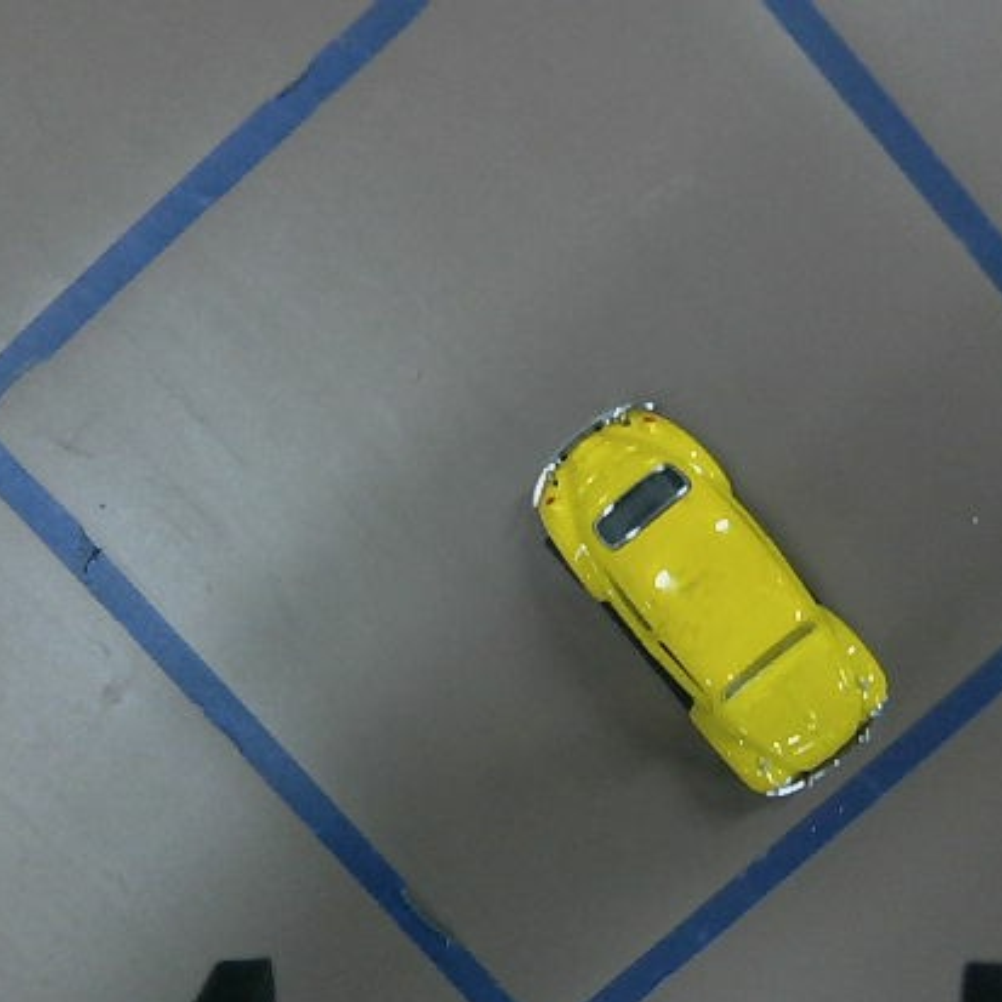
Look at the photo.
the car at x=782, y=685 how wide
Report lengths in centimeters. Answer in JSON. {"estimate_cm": 4.3}
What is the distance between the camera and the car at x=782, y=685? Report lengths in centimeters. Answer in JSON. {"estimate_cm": 28.4}
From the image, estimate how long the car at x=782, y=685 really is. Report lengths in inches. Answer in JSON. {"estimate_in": 4.3}
